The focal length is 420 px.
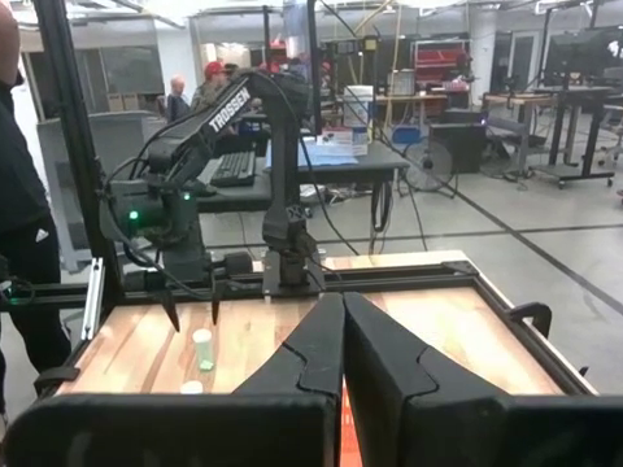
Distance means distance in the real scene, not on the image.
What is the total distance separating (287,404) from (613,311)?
286.4cm

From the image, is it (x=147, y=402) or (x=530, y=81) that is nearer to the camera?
(x=147, y=402)

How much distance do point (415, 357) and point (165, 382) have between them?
634mm

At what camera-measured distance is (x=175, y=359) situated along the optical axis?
26.33 inches

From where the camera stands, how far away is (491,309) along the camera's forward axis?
2.567 ft

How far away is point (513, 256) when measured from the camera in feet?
9.908

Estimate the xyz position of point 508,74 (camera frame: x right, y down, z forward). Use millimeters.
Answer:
(1999, -1617, 4330)

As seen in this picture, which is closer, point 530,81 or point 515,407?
point 515,407

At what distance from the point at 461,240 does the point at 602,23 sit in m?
2.730

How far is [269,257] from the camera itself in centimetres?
90.2

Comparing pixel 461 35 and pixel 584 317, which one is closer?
pixel 584 317

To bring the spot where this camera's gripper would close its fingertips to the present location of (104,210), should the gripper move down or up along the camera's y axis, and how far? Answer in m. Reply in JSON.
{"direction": "up", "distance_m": 0.048}

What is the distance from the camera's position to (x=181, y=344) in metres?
0.709

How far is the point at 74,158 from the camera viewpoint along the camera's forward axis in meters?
0.722

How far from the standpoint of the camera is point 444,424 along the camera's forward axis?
48 millimetres

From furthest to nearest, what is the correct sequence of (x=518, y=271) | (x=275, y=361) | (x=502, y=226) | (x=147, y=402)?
(x=502, y=226) → (x=518, y=271) → (x=275, y=361) → (x=147, y=402)

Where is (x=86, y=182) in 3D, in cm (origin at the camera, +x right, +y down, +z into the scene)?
(-39.9, -9.1, 73.7)

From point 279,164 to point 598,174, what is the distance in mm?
4625

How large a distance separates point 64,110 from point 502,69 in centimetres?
455.1

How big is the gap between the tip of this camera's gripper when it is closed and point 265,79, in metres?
0.616

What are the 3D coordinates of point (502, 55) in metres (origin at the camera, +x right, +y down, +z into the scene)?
(1.914, -1.786, 4.259)

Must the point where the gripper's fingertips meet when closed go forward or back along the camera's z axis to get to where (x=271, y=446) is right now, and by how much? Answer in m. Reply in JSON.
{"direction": "back", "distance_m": 0.072}

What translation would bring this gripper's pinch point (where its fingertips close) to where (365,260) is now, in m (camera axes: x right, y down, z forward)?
(0.115, 0.042, 0.869)

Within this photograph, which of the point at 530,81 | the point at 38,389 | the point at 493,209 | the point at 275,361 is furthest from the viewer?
the point at 530,81

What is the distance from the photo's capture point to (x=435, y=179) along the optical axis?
4.448 meters

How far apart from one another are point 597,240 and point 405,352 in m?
3.805

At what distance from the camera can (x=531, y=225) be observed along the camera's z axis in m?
3.535
